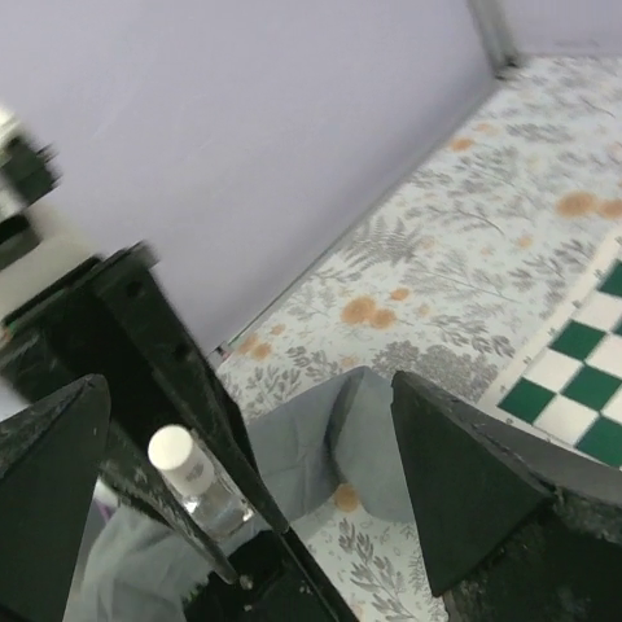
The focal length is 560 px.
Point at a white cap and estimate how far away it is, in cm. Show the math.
Position in the image: (179, 459)
Endpoints: (163, 476), (199, 446)
Apparent size = sqrt((199 - 163)^2 + (476 - 446)^2) = 47 px
Actual size ≈ 1.5 cm
Depth = focal length * actual size / apparent size = 560 * 1.5 / 47 = 17.9 cm
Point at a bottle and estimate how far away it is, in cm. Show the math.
Position in the image: (217, 508)
Endpoints: (179, 495), (216, 465)
Apparent size = sqrt((216 - 179)^2 + (495 - 465)^2) = 48 px
Actual size ≈ 1.7 cm
Depth = focal length * actual size / apparent size = 560 * 1.7 / 48 = 19.8 cm
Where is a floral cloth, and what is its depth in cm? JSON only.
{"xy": [607, 136], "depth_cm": 64.4}
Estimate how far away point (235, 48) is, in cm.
71.9
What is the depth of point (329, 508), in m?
0.545
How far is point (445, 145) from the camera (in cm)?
81.0
